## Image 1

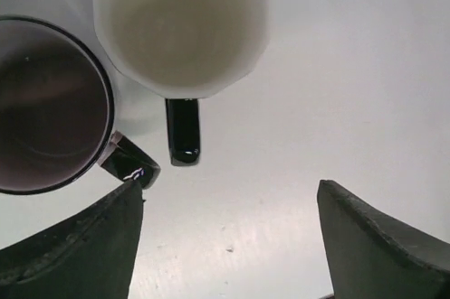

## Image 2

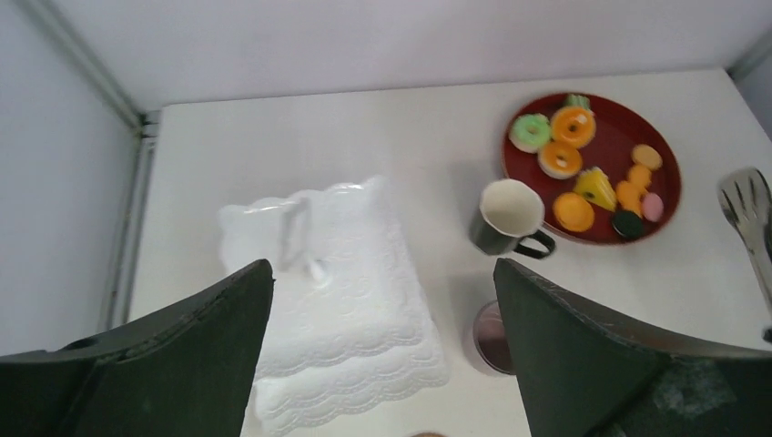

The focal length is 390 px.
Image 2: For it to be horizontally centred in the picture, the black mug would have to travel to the left.
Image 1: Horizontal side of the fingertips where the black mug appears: left
